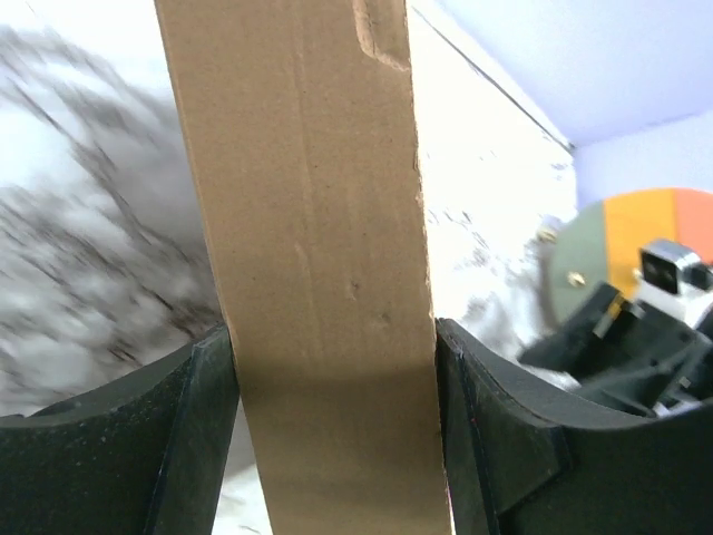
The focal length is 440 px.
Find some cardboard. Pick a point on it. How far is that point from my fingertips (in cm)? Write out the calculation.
Where the fingertips would meet: pixel (339, 327), depth ≈ 14.9 cm
Cardboard: pixel (293, 88), depth ≈ 10.5 cm
Forward = object depth − fingertip depth = 10.5 − 14.9 = -4.4 cm
Right of the fingertips ≈ -0.9 cm
Down from the fingertips ≈ -6.3 cm
Straight-line distance = √(forward² + right² + down²) = √((-4.4)² + (-0.9)² + (-6.3)²) = 7.7 cm
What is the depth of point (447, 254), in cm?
45.2
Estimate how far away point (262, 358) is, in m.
0.124
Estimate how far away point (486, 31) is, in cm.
53.9
